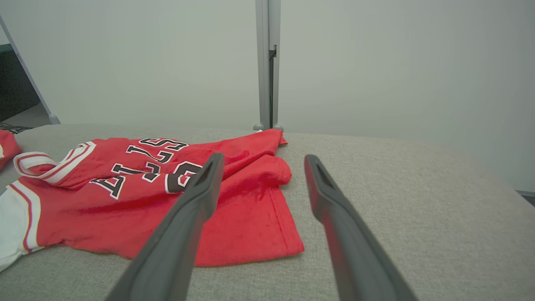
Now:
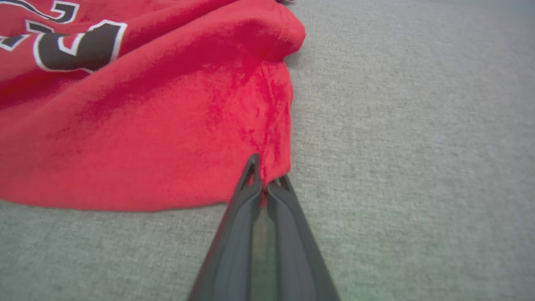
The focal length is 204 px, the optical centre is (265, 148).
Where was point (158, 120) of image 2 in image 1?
[220, 220]
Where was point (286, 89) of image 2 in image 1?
[282, 202]
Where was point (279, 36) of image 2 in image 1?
[278, 179]
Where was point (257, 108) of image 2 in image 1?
[269, 213]
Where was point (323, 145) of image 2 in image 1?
[301, 234]
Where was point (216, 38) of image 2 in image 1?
[249, 180]
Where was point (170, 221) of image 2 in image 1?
[226, 272]
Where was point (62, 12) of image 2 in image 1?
[163, 156]
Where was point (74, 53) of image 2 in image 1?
[184, 186]
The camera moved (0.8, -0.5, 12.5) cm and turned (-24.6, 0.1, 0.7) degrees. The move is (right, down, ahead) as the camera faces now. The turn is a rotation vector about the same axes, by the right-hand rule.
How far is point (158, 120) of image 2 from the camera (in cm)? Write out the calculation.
In image 1: (220, 220)
Lens distortion: small
With the camera's turn undone = (220, 220) rotated by (24.6, -0.1, -0.7) degrees = (222, 130)
Shift in x = 222 - 158 = 64 px
Pixels from centre = 222 - 265 = -43 px
Depth = (focal length * move right - pixels from centre * move ahead) / shift = (204 * 0.8 - (-43) * 12.5) / 64 = (163.2 - (-537.5)) / 64 = 700.7 / 64 = 10.9 cm
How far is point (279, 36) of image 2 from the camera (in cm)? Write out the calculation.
In image 1: (278, 179)
Lens distortion: small
With the camera's turn undone = (278, 179) rotated by (24.6, -0.1, -0.7) degrees = (278, 89)
Shift in y = 89 - 36 = 53 px
Pixels from centre = 89 - 148 = -59 px
Depth = (focal length * move down - pixels from centre * move ahead) / shift = (204 * (-0.5) - (-59) * 12.5) / 53 = (-102 - (-737.5)) / 53 = 635.5 / 53 = 12.0 cm
